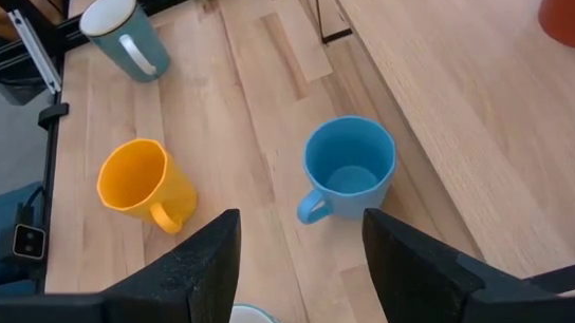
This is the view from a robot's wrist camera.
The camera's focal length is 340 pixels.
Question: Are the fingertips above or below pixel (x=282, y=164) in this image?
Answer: below

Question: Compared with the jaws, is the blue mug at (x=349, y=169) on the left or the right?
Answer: right

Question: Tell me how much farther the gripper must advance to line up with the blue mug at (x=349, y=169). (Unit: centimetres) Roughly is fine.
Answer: 29

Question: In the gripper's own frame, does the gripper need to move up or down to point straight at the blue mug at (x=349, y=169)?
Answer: down

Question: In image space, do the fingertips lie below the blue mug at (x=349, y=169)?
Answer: yes

